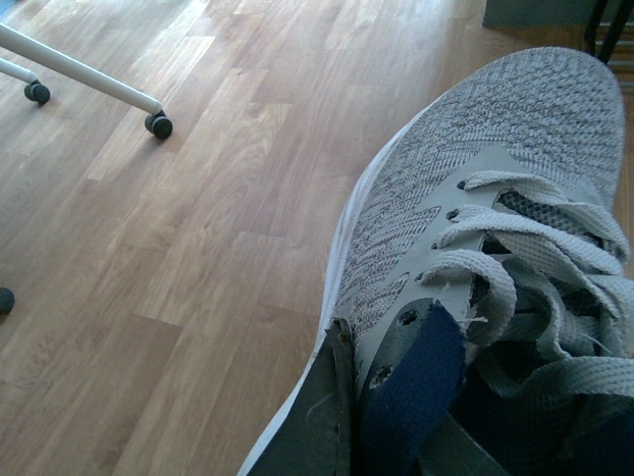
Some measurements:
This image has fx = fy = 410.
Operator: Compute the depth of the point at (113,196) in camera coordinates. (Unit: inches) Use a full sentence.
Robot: The point at (113,196) lies at roughly 34.4 in from the camera.
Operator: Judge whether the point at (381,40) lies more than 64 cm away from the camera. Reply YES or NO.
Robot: YES
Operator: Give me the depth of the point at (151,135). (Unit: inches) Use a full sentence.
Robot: The distance from the camera to the point at (151,135) is 37.8 in.
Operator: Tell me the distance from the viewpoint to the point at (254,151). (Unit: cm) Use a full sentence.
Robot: Seen from the camera, the point at (254,151) lies at a depth of 84.6 cm.
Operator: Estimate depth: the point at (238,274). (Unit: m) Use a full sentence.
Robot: The camera sees the point at (238,274) at a depth of 0.690 m.
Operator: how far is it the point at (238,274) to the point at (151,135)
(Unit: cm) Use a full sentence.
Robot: The estimated distance from the point at (151,135) to the point at (238,274) is 48.3 cm.
